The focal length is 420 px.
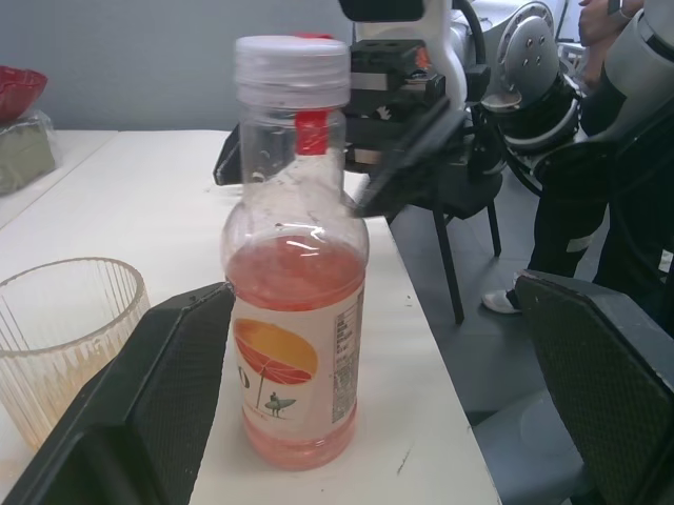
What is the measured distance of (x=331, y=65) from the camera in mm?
125

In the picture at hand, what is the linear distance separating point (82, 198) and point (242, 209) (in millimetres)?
404

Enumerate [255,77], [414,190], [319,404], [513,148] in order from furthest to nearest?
[513,148], [319,404], [414,190], [255,77]

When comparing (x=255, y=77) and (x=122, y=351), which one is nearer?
(x=122, y=351)

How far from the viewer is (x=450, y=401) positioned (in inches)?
9.70

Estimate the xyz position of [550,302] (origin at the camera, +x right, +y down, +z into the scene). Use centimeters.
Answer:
(4.4, 1.0, 8.5)

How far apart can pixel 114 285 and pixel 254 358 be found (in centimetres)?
8.9

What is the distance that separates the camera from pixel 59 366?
157 mm

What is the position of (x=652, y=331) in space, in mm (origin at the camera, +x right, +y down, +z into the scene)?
(51, 13, 65)

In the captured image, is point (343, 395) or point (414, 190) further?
point (343, 395)

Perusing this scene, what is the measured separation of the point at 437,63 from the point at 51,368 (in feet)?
0.672

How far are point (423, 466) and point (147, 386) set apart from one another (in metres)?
0.192

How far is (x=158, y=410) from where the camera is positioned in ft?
0.204

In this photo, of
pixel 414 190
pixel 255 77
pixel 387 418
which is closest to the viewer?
pixel 255 77

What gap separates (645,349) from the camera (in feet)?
0.204

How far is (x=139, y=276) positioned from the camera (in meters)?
0.193

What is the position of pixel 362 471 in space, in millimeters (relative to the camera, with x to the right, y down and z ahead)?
(14, 112, 209)

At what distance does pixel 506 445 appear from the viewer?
372 millimetres

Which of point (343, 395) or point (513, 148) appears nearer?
point (343, 395)

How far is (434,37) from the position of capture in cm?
18.2

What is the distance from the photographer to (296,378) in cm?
17.1

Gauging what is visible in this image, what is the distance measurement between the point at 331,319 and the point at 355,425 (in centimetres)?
9.9

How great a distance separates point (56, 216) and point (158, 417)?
460 millimetres
